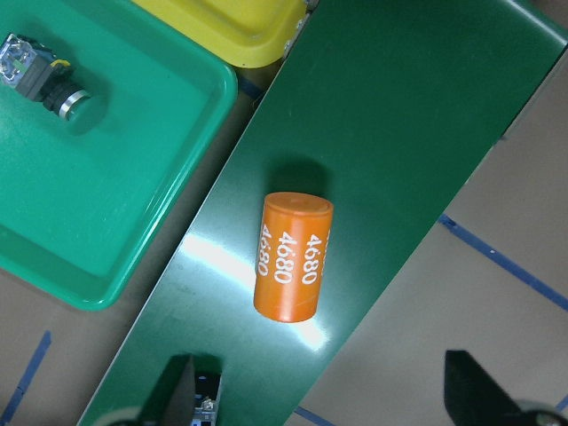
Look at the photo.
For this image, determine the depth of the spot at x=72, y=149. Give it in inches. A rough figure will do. 14 inches
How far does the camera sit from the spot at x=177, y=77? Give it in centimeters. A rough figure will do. 33 centimeters
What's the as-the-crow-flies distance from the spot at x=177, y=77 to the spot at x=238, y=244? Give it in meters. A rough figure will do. 0.15 meters
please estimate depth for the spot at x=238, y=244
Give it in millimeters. 303 millimeters
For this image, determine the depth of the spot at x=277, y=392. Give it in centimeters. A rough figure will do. 34 centimeters
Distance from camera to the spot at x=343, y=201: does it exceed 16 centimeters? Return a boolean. true
